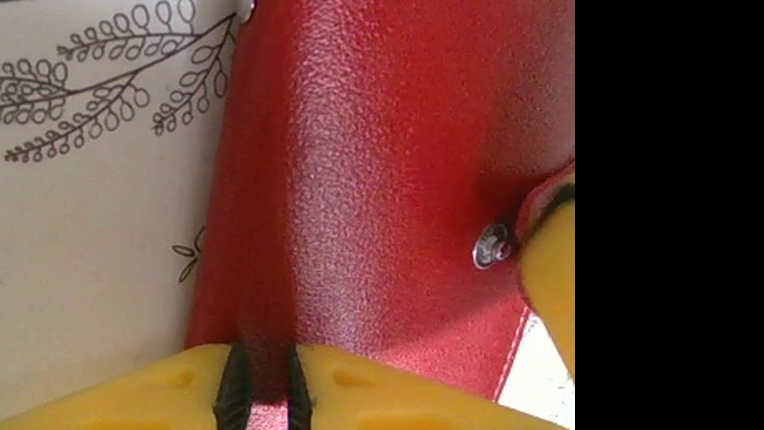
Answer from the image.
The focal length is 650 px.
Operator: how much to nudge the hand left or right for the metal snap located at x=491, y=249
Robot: right: 0.040 m
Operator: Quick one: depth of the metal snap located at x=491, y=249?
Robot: 0.114 m
